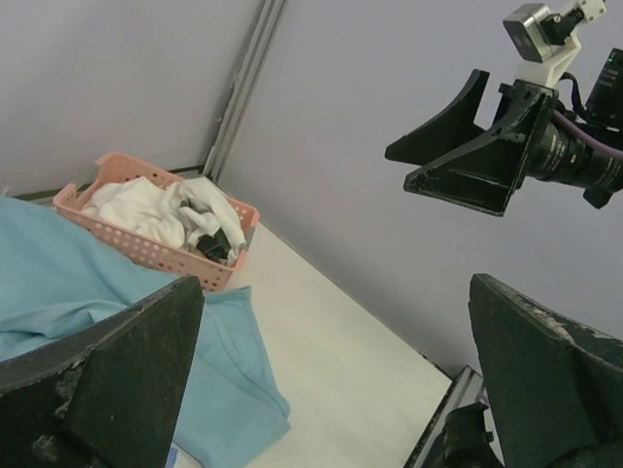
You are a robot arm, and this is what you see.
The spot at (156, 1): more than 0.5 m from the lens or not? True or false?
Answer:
true
